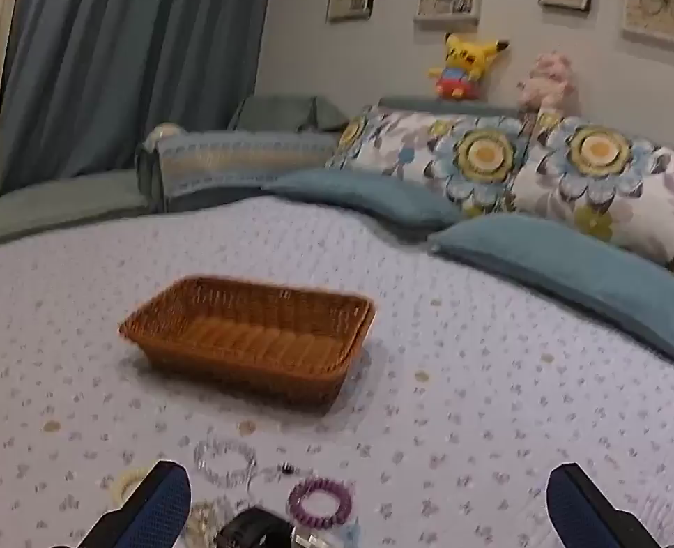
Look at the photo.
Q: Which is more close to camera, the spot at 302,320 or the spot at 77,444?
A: The spot at 77,444.
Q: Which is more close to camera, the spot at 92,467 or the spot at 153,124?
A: The spot at 92,467.
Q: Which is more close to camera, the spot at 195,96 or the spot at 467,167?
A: The spot at 467,167.
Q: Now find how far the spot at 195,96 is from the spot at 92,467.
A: About 246.7 cm.
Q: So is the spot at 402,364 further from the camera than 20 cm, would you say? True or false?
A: True.
